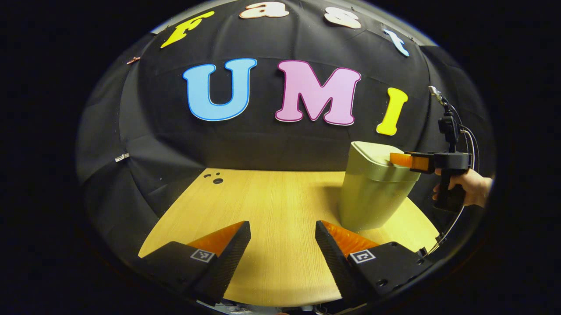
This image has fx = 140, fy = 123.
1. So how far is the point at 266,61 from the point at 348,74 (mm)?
334
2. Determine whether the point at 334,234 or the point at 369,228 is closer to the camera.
point at 334,234
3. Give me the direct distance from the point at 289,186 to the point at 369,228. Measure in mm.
403
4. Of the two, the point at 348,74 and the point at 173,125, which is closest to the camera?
point at 348,74
